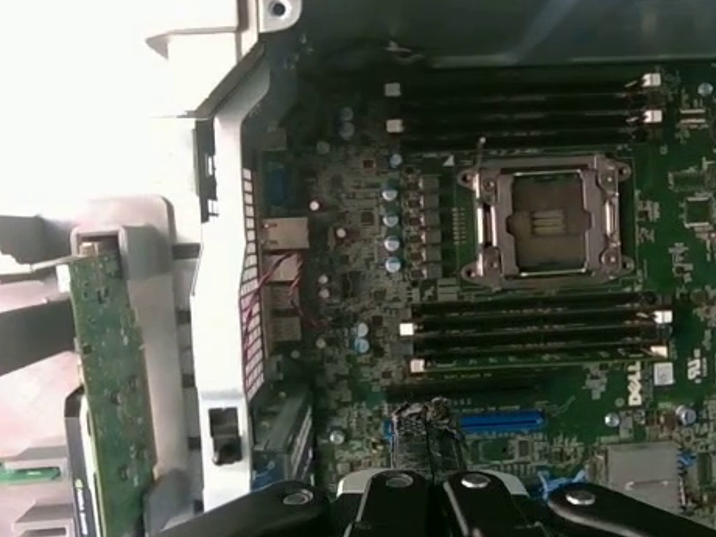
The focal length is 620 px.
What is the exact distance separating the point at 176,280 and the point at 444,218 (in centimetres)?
16.8

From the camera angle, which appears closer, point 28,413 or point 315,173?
point 315,173

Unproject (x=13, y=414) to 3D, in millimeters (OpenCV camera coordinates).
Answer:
(-209, 89, 386)

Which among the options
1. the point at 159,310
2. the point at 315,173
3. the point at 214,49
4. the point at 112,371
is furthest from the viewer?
the point at 159,310

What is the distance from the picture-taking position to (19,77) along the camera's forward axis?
379 mm

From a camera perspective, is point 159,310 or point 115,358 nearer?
point 115,358

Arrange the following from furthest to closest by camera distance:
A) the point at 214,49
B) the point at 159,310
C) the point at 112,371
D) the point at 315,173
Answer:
the point at 159,310 > the point at 315,173 > the point at 112,371 > the point at 214,49

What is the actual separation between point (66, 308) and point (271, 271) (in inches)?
5.59

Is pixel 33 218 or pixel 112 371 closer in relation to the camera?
pixel 112 371

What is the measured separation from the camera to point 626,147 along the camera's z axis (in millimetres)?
349

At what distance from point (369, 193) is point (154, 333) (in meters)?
0.157

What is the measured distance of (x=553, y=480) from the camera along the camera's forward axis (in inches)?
14.09

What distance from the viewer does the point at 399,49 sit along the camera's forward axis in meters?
0.307

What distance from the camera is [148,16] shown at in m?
0.210

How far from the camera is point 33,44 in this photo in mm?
377

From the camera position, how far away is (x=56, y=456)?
367mm

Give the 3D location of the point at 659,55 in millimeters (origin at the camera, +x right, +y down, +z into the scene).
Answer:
(172, -122, 334)

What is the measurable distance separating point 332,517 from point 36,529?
1.118 ft

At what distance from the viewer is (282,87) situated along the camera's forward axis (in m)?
0.277

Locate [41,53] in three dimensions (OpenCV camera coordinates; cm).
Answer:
(-19.2, -13.0, 37.7)

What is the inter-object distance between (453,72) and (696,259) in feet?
0.599

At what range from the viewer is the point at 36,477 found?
0.360 m

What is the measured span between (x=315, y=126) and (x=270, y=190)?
4.6 centimetres
